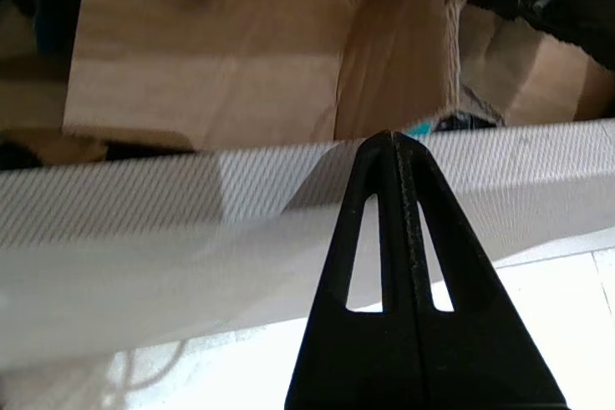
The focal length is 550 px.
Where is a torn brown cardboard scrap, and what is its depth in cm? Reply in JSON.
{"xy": [298, 54], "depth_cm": 16.8}
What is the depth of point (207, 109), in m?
0.158
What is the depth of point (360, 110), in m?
0.159
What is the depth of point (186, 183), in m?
0.121
